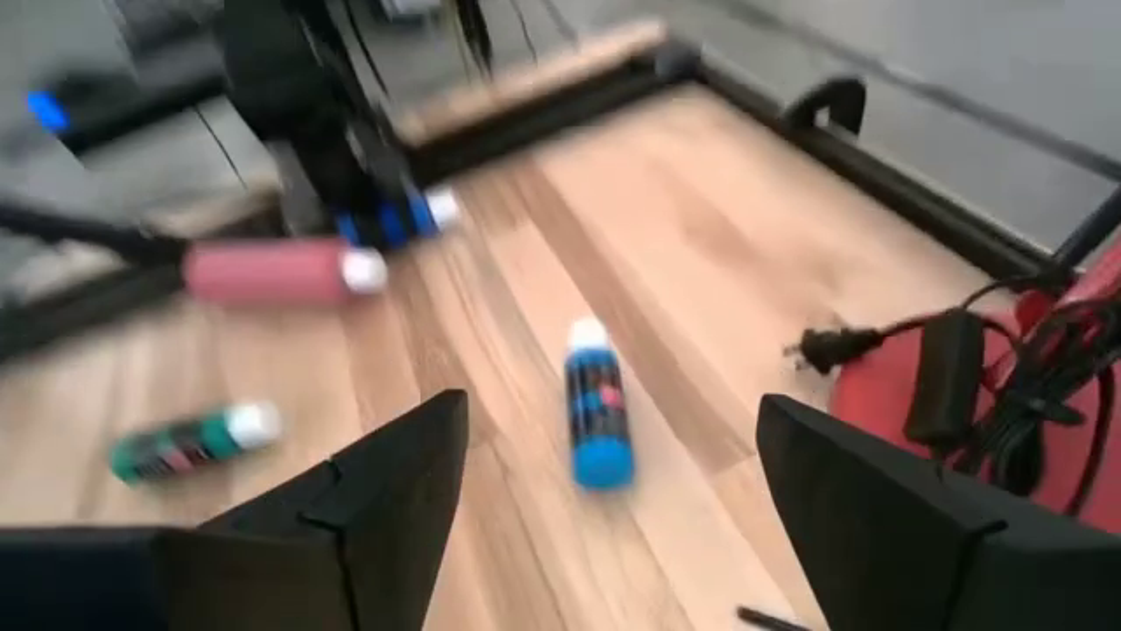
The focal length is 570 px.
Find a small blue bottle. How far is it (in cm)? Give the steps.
Pixel: (596, 412)
Edges: (568, 407), (624, 402)
Span in pixels = √((624 − 568)² + (407 − 402)²) = 56 px
True span ≈ 3.1 cm
Depth = focal length × true span ÷ span in pixels = 570 × 3.1 ÷ 56 = 31.6 cm
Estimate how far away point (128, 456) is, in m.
0.358
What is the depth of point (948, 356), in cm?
24.2
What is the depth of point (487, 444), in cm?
34.9
